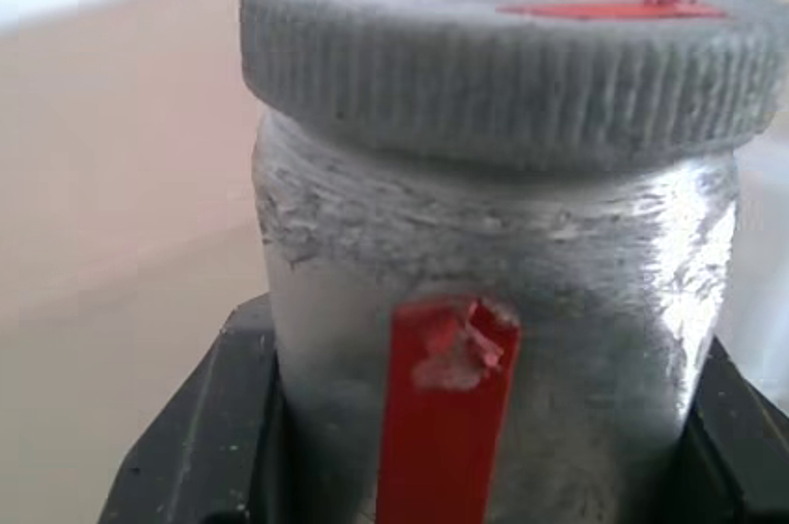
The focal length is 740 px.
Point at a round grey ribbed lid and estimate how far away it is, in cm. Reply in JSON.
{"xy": [494, 56], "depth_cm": 5.2}
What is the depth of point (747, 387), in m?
0.071
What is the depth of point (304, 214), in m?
0.061
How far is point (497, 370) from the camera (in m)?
0.057
